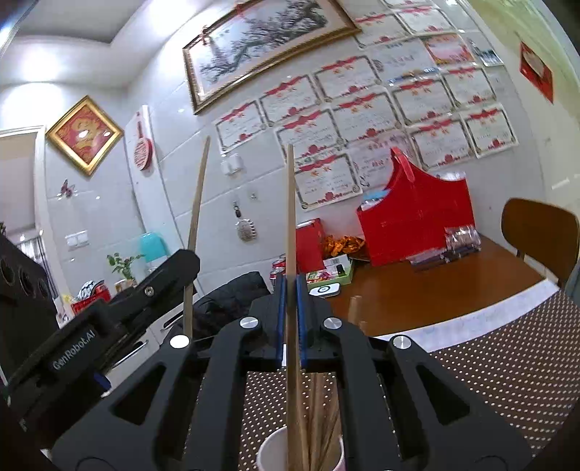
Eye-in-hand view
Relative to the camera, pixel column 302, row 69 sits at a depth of 844 millimetres.
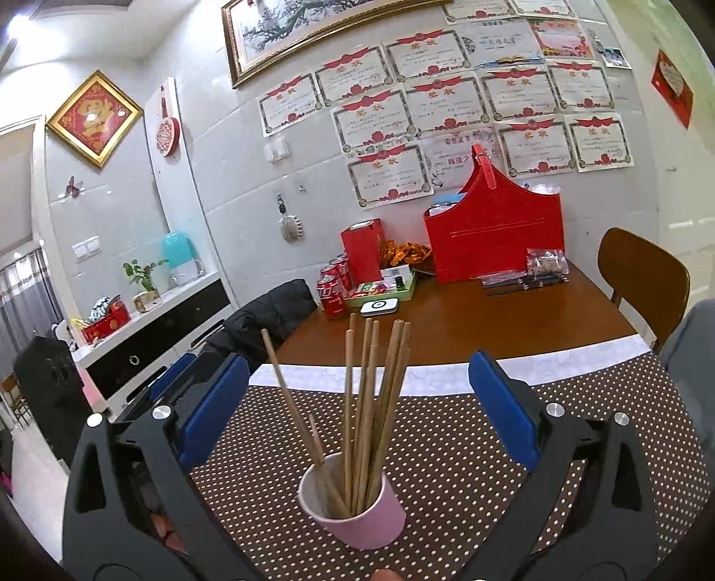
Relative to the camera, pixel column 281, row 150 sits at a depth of 998 millimetres.
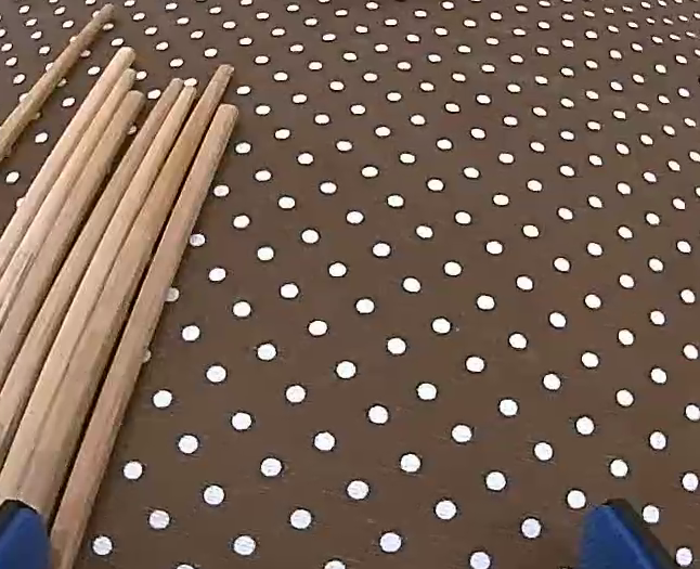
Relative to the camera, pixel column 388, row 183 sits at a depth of 170 millimetres.
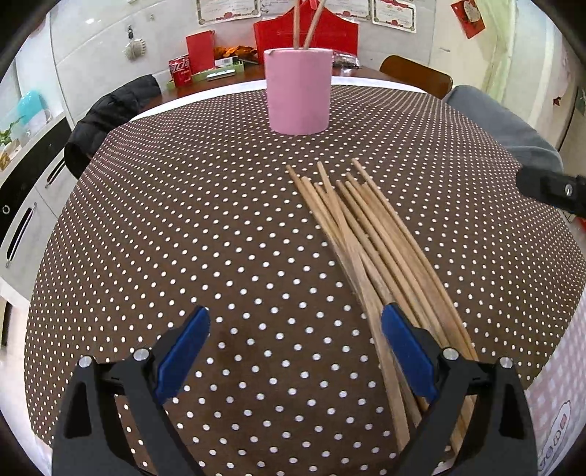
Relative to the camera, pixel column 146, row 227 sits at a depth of 173 millimetres.
